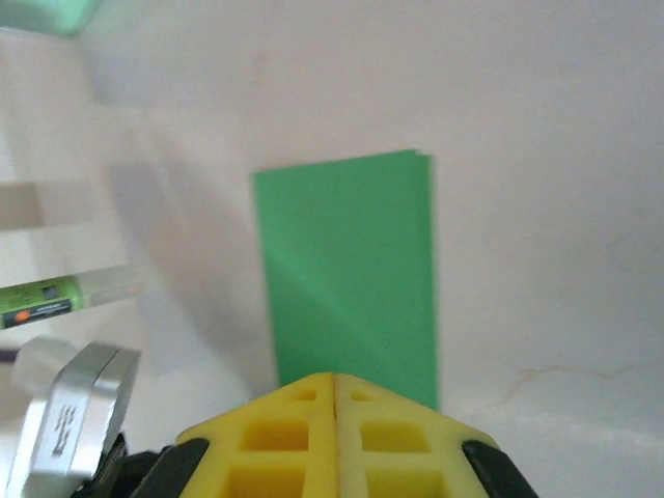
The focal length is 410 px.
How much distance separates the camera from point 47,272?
0.670 metres

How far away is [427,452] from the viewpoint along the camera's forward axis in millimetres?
63

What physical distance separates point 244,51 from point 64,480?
20.1cm

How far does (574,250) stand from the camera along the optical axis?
0.347ft

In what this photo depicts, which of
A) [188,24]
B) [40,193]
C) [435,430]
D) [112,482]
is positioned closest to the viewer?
[435,430]

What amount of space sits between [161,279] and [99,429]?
0.162 meters

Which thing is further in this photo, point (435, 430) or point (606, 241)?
point (606, 241)

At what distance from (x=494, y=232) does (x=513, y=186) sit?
0.048ft

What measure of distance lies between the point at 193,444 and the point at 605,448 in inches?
4.29

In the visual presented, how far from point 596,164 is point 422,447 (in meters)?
0.079

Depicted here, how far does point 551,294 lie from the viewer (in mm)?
112

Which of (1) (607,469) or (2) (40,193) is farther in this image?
(2) (40,193)

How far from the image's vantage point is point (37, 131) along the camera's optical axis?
538mm

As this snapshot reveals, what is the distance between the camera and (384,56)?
0.446ft

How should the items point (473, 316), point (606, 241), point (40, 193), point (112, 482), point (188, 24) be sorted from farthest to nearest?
point (40, 193), point (188, 24), point (112, 482), point (473, 316), point (606, 241)

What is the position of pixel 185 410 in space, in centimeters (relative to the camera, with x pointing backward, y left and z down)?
(-33.1, 11.8, 13.2)

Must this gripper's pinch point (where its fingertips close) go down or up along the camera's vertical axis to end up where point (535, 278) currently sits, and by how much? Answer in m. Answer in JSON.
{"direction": "up", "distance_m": 0.025}

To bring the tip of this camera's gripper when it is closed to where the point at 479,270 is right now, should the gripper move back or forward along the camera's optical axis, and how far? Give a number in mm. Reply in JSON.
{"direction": "forward", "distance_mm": 32}

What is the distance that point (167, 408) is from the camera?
0.360 m

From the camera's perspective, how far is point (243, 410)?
74 mm

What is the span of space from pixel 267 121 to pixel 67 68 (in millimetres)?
326

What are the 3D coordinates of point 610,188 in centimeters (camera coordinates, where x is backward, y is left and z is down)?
(-9.8, -6.8, -1.5)

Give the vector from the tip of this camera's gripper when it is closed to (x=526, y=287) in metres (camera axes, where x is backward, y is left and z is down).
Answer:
(-0.022, -0.055, -0.022)

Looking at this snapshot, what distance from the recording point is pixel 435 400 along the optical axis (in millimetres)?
147

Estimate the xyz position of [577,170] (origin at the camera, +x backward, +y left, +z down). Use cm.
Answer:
(-10.2, -6.2, -2.0)

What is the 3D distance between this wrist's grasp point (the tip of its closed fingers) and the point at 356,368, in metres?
0.083
